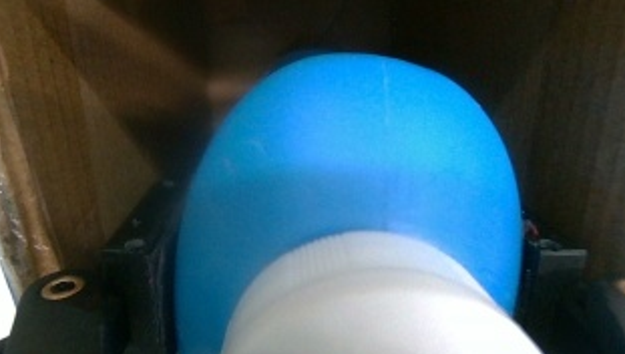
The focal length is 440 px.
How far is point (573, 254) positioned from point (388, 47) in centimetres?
16.0

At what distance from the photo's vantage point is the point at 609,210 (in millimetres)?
67

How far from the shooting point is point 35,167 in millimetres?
66

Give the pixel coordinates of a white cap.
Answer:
(372, 332)

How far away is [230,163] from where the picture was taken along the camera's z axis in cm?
6.7

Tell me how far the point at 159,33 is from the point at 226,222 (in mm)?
86

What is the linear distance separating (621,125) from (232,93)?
17.5 cm

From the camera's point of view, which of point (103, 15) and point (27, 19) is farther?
point (103, 15)

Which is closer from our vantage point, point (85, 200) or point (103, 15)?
point (85, 200)

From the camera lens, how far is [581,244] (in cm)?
7.1

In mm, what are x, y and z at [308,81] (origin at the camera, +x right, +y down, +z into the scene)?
(-1, -15, 67)

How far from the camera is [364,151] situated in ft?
0.214

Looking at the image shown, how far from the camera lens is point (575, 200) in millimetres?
71

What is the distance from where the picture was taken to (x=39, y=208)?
0.066m

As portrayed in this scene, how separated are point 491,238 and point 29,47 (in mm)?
80

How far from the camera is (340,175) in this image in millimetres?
65

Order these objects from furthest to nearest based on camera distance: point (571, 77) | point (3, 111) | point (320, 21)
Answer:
1. point (320, 21)
2. point (571, 77)
3. point (3, 111)

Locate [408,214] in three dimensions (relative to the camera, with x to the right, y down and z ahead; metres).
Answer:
(0.014, 0.006, 0.067)

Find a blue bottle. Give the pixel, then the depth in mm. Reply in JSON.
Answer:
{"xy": [354, 173], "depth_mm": 65}
